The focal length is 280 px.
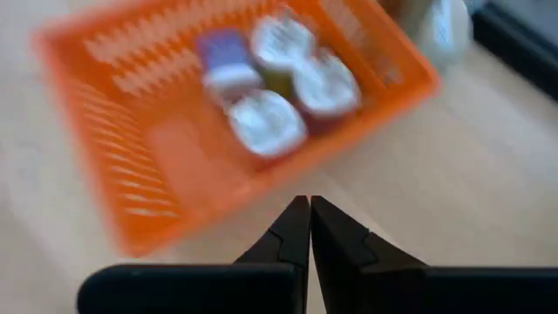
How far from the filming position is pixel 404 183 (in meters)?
0.175

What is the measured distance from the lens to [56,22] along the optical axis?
7.81 inches

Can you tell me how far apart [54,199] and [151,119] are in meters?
0.070

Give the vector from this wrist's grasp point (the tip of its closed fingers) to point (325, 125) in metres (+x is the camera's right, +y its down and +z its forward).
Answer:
(0.015, -0.037, 0.050)

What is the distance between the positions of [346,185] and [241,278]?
145mm

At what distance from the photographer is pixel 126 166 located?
0.444 feet

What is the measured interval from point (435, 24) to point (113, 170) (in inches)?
8.22

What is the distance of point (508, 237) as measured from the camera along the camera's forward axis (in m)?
0.168

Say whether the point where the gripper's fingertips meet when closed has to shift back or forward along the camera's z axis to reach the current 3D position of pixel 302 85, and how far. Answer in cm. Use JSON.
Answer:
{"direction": "forward", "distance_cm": 4.0}

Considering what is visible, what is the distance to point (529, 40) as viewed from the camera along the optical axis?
197mm

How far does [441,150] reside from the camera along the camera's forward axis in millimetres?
184

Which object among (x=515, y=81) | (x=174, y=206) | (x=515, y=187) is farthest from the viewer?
(x=515, y=81)

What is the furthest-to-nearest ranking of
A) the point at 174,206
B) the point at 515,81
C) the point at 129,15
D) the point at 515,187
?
the point at 515,81 > the point at 515,187 > the point at 174,206 > the point at 129,15

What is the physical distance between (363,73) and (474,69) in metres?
0.112

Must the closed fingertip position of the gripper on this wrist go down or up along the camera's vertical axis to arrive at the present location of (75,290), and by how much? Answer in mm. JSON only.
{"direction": "down", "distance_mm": 51}

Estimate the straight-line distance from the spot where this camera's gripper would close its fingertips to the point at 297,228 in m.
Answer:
0.034

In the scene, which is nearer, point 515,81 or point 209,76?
point 209,76

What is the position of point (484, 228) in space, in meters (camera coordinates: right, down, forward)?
(0.123, 0.042, 0.169)

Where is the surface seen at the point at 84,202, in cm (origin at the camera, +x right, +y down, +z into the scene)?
(-11.2, 2.5, 16.1)

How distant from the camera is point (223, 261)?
155 millimetres

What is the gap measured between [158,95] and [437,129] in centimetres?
18.4

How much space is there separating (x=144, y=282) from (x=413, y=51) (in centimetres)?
14.1

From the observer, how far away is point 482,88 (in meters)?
0.201

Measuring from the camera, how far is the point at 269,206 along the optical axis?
16.6cm

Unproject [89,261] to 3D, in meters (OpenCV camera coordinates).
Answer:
(-0.103, 0.056, 0.152)

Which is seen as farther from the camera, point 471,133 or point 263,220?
point 471,133
